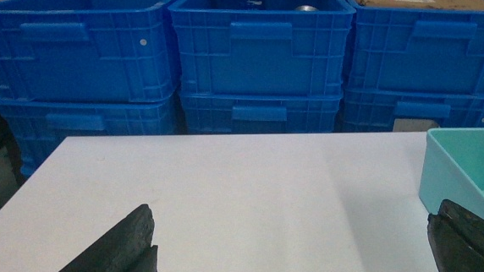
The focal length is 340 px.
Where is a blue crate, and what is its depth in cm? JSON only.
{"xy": [279, 51], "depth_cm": 58.9}
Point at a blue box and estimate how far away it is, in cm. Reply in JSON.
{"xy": [467, 161], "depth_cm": 45.4}
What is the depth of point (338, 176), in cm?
50.8
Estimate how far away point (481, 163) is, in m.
0.46
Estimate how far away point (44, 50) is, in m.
0.55
